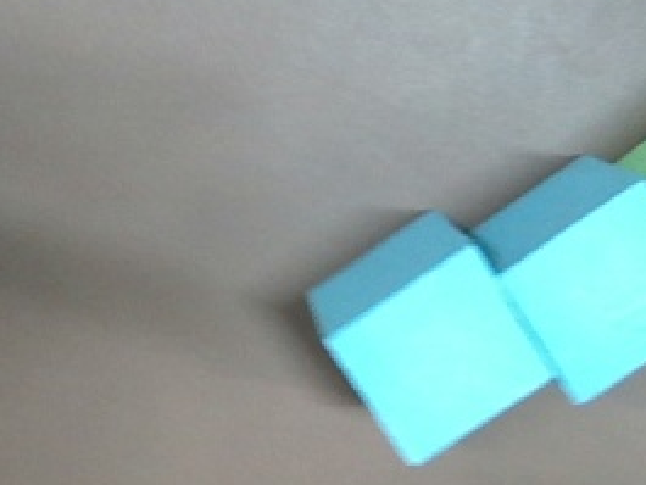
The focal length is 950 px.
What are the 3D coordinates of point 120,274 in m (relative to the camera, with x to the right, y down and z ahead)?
(-0.080, 0.012, 0.368)

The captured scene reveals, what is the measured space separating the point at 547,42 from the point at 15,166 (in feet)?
0.685

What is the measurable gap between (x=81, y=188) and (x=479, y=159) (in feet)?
0.509

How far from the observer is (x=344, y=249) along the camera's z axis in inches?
14.84

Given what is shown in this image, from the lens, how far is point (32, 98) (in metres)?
0.349

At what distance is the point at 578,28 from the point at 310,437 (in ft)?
0.641

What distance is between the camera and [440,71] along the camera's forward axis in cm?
36.5

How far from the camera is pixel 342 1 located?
1.161 feet

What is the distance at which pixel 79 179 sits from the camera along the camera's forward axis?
1.174 feet

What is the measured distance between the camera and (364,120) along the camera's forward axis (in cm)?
36.6

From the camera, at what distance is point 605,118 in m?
0.377

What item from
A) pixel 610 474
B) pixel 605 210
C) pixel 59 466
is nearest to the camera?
pixel 605 210

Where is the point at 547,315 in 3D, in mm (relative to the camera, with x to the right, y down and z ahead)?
(78, 25, 332)

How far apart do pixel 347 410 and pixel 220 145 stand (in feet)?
0.401

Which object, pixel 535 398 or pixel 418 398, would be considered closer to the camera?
pixel 418 398

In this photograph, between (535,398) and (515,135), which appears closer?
(515,135)

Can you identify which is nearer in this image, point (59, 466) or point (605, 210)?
point (605, 210)

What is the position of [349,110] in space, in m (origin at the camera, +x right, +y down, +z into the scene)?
(0.010, -0.051, 0.364)

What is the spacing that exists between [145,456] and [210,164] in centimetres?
12.5

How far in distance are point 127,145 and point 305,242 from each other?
7.9 centimetres

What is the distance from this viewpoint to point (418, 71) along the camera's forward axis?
364 millimetres

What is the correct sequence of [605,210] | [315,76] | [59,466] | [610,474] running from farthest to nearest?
1. [610,474]
2. [59,466]
3. [315,76]
4. [605,210]

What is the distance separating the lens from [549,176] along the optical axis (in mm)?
379
